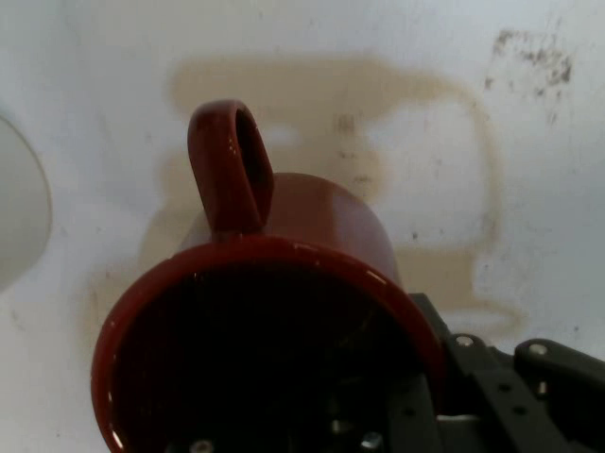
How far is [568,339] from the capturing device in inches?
10.94

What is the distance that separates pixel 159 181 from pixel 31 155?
5.8cm

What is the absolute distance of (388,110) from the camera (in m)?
0.251

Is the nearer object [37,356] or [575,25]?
[575,25]

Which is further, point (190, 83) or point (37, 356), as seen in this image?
point (37, 356)

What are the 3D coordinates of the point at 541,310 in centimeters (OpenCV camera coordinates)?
(11.3, 4.0, 27.5)

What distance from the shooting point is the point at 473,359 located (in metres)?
0.129

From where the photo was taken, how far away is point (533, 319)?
0.907 ft

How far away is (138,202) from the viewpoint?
0.272 m

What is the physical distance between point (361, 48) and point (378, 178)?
0.188ft

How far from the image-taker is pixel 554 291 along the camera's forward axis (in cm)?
27.2

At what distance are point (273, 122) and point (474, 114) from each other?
0.088 metres

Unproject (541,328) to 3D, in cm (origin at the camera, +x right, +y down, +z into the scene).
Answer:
(11.4, 5.0, 27.7)

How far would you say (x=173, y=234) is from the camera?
27.6cm

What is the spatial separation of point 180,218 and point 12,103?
0.090m

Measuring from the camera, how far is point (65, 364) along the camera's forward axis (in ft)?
0.990

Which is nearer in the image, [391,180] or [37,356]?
[391,180]
